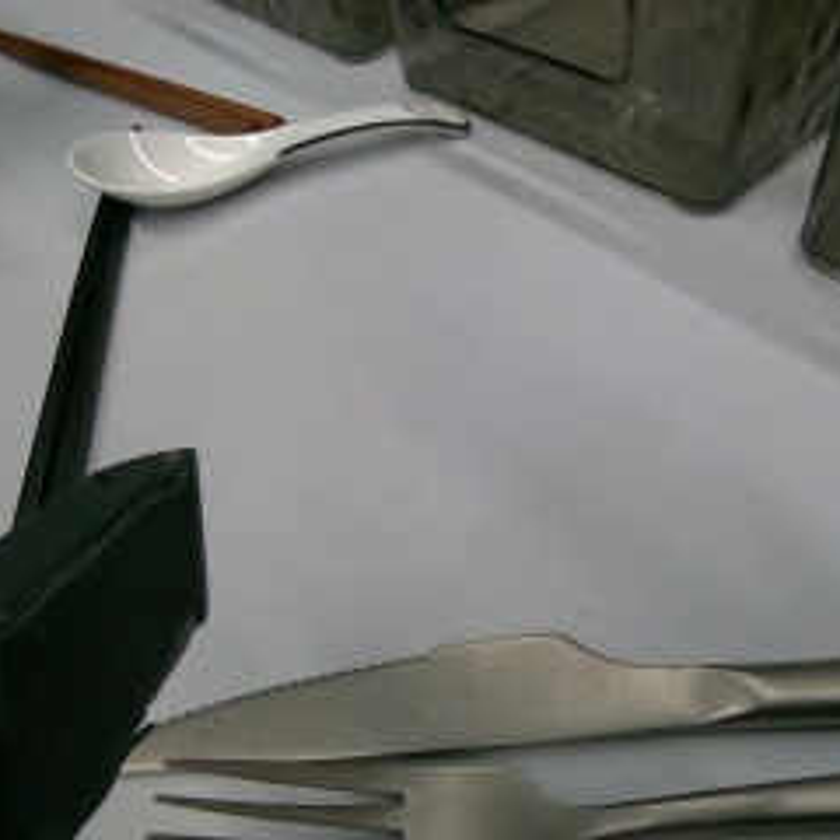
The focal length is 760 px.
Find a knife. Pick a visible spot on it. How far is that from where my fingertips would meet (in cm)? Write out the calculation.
Where the fingertips would meet: at (539, 464), depth ≈ 11.2 cm
Knife: at (502, 691), depth ≈ 14.2 cm
Forward = object depth − fingertip depth = 14.2 − 11.2 = 3.0 cm
Right of the fingertips ≈ -0.4 cm
Down from the fingertips ≈ 4.4 cm
Distance = √(forward² + right² + down²) = √(3.0² + (-0.4)² + 4.4²) = 5.3 cm
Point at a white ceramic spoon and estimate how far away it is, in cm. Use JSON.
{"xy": [155, 166], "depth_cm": 25.9}
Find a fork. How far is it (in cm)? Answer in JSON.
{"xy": [456, 803], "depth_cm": 13.0}
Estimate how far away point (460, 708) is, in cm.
14.1
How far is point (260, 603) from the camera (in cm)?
16.0
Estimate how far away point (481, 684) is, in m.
0.143
